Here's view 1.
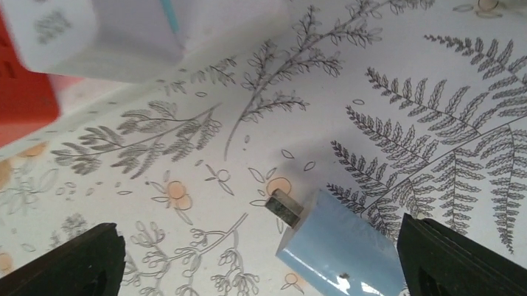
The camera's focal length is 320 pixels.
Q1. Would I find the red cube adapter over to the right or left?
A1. left

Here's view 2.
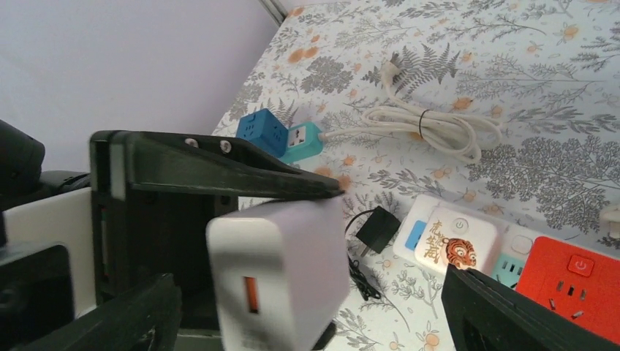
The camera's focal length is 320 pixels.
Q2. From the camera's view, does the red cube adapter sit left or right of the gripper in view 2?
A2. right

